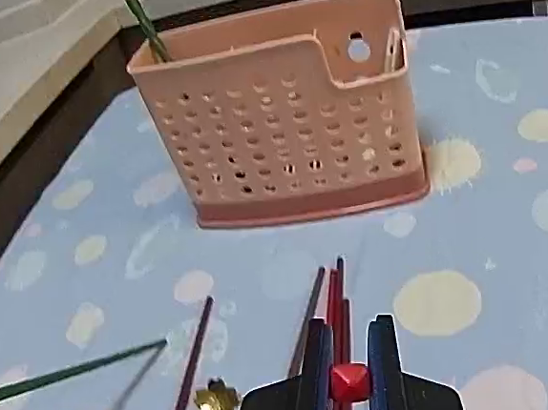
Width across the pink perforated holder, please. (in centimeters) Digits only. 18.0
